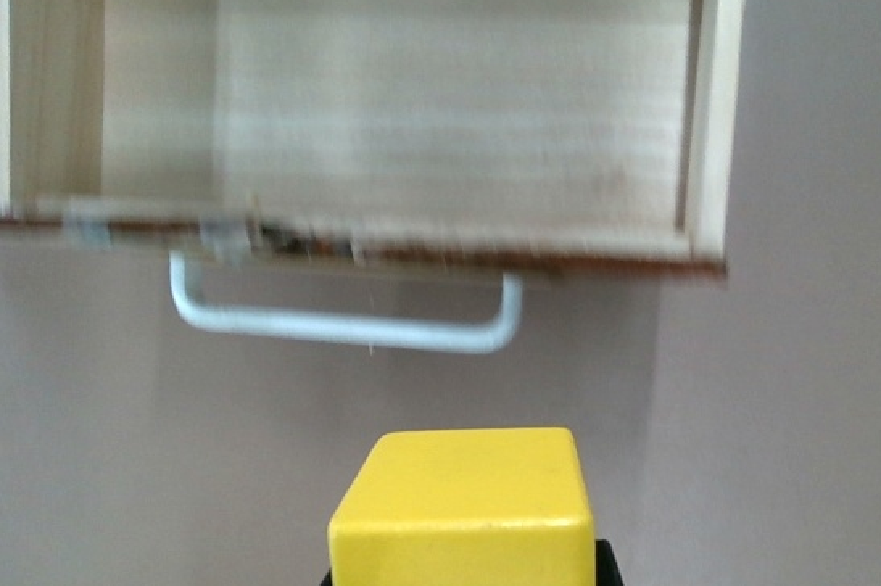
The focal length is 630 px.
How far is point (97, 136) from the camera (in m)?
0.320
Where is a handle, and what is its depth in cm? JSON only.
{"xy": [227, 319], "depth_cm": 28.8}
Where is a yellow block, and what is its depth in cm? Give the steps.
Pixel: (463, 528)
Opposite edges: (334, 580), (594, 576)
Size in pixels = √((594 − 334)² + (580 − 576)²) = 260 px
Actual size ≈ 5.0 cm
Distance = focal length × actual size / size in pixels = 630 × 5.0 / 260 = 12.1 cm
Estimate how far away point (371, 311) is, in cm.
42.6
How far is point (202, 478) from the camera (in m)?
0.443
